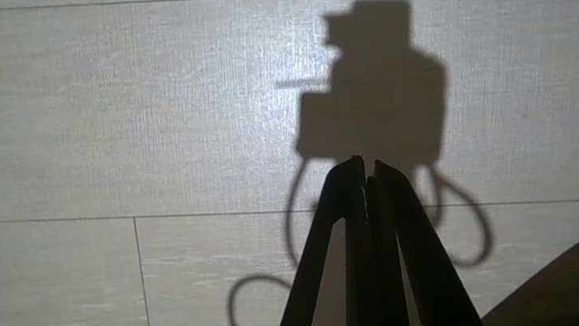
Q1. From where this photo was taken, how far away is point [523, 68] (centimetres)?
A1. 46.7

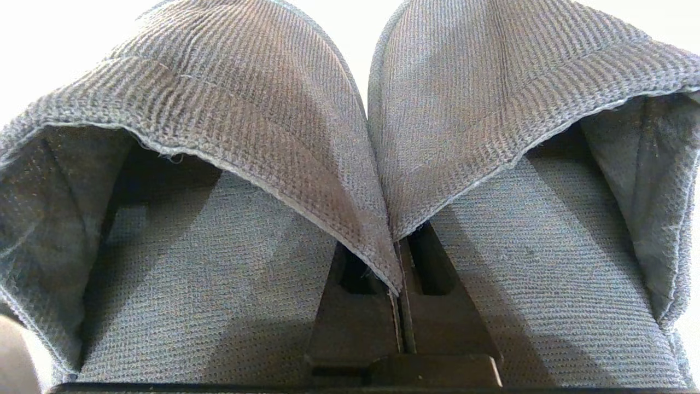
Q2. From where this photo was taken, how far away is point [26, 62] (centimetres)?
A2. 39.4

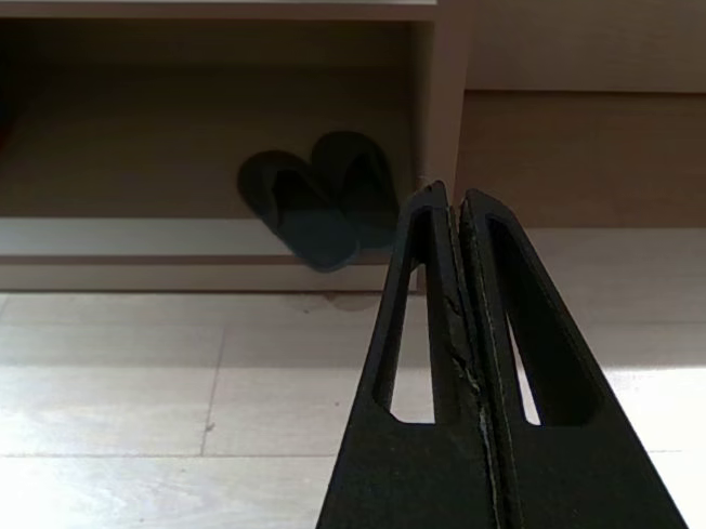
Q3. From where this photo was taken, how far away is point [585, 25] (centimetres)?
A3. 125.7

